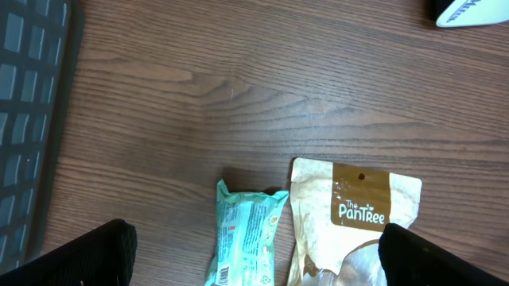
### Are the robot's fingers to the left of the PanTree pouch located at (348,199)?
yep

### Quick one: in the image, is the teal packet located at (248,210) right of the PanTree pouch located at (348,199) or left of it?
left

